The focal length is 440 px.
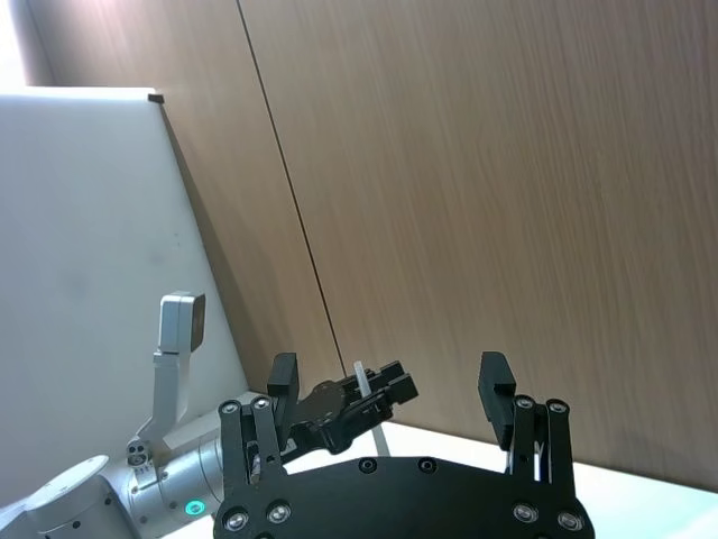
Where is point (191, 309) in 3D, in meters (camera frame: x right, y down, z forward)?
(-0.123, 0.029, 0.320)

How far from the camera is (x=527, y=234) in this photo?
1.503 ft

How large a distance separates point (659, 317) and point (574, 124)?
19.1 cm

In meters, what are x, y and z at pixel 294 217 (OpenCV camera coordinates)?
(-0.109, -0.086, 0.725)

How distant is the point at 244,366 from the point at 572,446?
0.735m

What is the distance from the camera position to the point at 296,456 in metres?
0.341

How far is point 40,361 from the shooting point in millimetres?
763

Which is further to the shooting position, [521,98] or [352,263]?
[352,263]

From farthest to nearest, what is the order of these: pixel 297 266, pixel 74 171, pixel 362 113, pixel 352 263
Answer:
1. pixel 74 171
2. pixel 297 266
3. pixel 352 263
4. pixel 362 113

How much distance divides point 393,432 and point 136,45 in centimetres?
93.6

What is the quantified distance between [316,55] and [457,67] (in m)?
0.220

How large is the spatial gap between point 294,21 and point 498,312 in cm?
47.3

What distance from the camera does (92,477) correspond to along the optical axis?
32.0 cm

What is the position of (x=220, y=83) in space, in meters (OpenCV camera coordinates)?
(-0.244, -0.323, 0.762)

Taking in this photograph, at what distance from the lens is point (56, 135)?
2.613 feet

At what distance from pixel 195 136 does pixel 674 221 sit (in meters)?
0.809

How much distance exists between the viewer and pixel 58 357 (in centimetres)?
78.2

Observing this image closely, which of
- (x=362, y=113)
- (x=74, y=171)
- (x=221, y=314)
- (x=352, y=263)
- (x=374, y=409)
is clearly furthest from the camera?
(x=221, y=314)

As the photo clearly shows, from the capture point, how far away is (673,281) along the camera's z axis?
380mm

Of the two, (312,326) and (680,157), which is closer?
(680,157)

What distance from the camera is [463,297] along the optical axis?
538 mm

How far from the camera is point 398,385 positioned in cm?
35.1

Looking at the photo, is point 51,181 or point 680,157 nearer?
point 680,157
